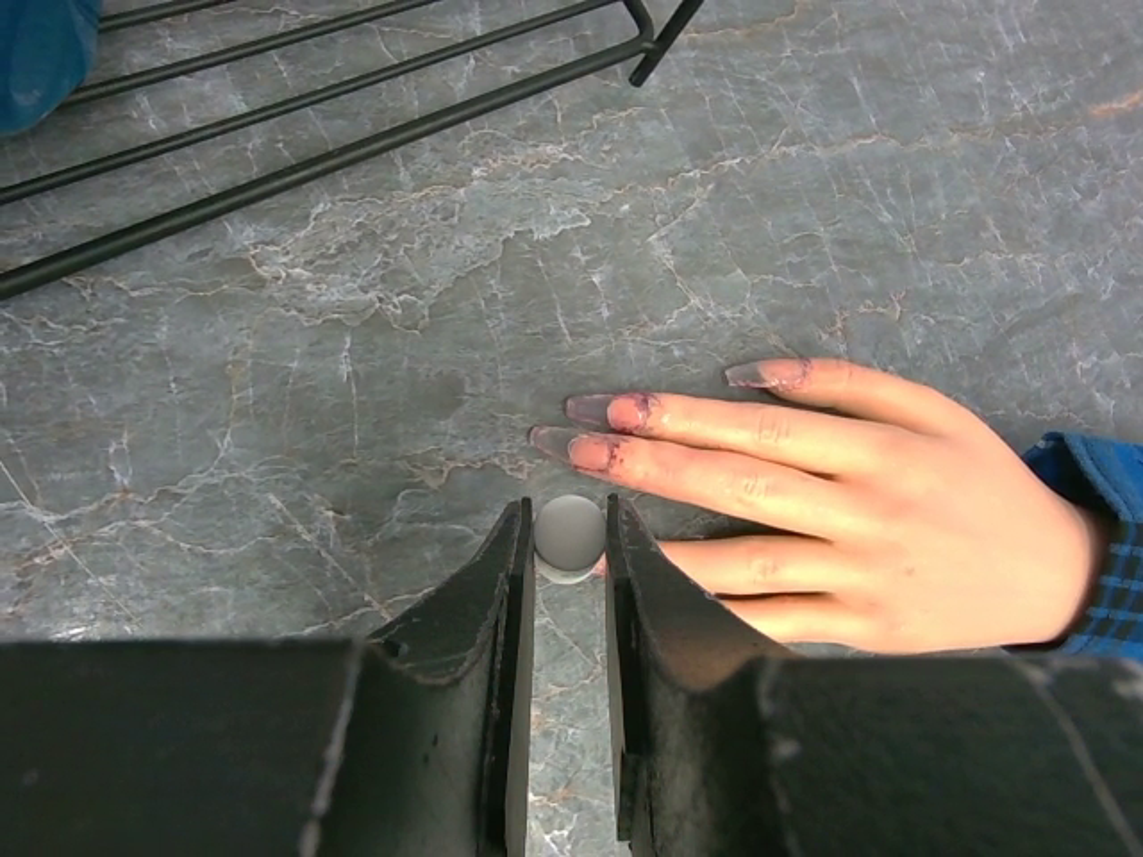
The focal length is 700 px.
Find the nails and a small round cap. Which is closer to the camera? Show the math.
Nails: at (592, 411), depth: about 20.3 cm
Small round cap: at (572, 541), depth: about 13.6 cm
Compare the depths: 13.6 < 20.3
Answer: small round cap
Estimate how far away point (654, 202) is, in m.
0.227
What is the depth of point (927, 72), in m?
0.297
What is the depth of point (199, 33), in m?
0.177
